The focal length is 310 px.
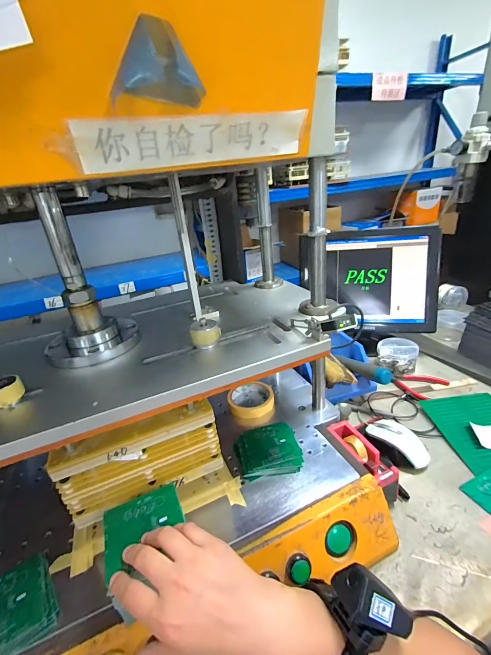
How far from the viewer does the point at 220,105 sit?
0.918ft

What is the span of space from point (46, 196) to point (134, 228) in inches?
52.81

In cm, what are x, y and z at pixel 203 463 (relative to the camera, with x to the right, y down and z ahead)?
(-5.9, 19.1, 43.8)

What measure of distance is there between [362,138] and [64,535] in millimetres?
2607

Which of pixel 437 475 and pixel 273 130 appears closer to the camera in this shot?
pixel 273 130

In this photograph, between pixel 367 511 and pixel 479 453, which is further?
pixel 479 453

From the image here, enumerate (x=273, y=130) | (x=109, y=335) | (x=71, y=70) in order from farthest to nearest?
(x=109, y=335) > (x=273, y=130) > (x=71, y=70)

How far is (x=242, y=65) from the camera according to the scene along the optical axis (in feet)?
0.904

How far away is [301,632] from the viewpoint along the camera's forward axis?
23.8cm

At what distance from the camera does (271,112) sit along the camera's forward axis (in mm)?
296

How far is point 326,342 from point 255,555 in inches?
10.85

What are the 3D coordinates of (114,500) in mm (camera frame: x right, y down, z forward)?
(-167, 221, 399)

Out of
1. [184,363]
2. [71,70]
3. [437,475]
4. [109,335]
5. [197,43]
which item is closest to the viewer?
[71,70]

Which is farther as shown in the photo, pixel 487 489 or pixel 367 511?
pixel 487 489

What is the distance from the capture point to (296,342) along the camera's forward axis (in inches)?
16.79

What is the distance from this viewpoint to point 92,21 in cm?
21.2

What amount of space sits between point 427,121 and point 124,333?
268.6 cm

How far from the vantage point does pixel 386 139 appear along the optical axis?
7.345 ft

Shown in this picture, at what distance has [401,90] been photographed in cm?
169.2

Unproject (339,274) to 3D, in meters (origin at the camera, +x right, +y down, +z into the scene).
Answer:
(0.263, -0.148, 0.876)

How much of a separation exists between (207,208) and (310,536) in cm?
65.7

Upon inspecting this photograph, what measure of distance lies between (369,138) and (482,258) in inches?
63.47

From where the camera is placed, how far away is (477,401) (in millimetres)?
660
